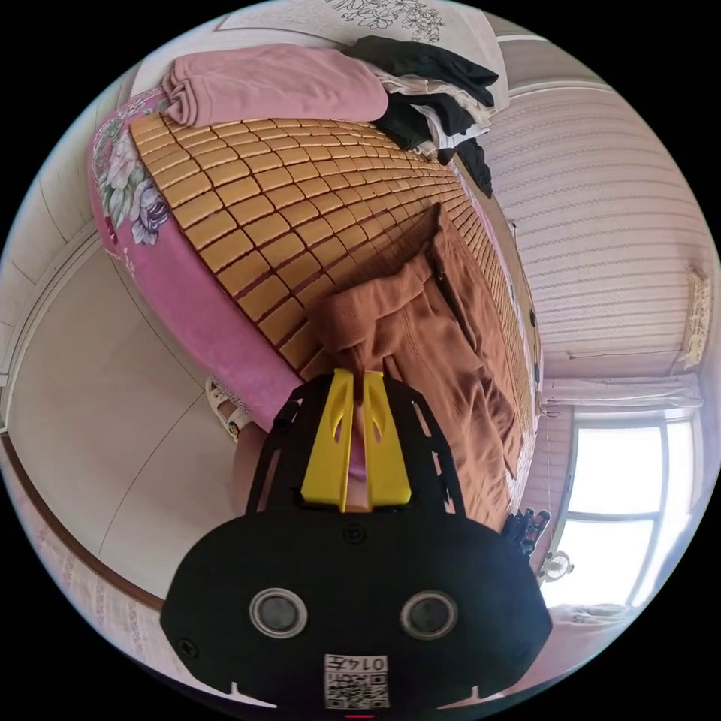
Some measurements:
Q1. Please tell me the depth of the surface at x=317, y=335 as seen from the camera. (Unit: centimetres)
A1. 18.7 cm

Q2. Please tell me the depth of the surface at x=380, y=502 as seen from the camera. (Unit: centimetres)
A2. 6.0 cm

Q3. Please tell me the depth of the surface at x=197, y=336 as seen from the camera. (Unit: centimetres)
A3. 15.4 cm

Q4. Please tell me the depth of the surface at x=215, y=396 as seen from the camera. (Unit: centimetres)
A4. 54.8 cm

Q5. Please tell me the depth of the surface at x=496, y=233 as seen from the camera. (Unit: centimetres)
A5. 86.8 cm

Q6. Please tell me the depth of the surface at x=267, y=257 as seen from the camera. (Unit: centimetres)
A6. 16.3 cm

